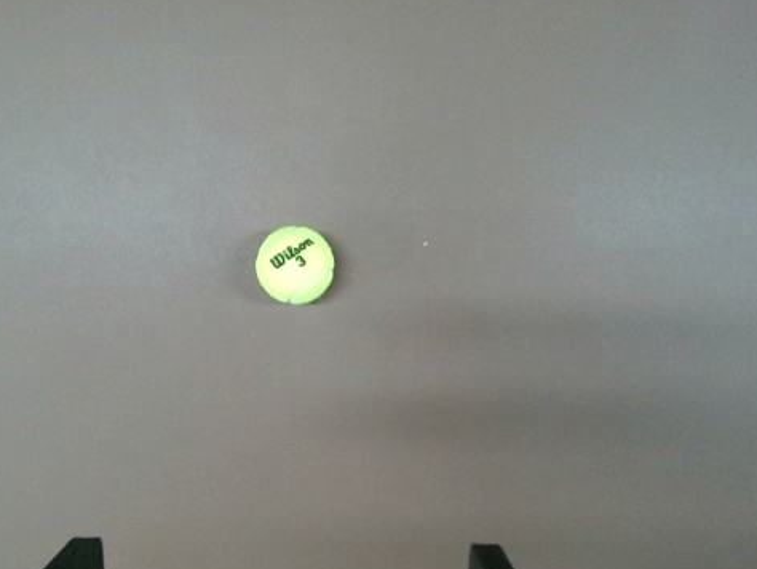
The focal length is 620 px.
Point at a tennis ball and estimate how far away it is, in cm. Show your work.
Pixel: (294, 258)
Endpoints: (256, 266), (334, 266)
Apparent size = 334 - 256 = 78 px
Actual size ≈ 6.8 cm
Depth = focal length * actual size / apparent size = 620 * 6.8 / 78 = 54.1 cm
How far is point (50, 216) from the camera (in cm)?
58.0
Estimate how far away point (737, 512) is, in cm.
62.0
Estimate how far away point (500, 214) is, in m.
0.58
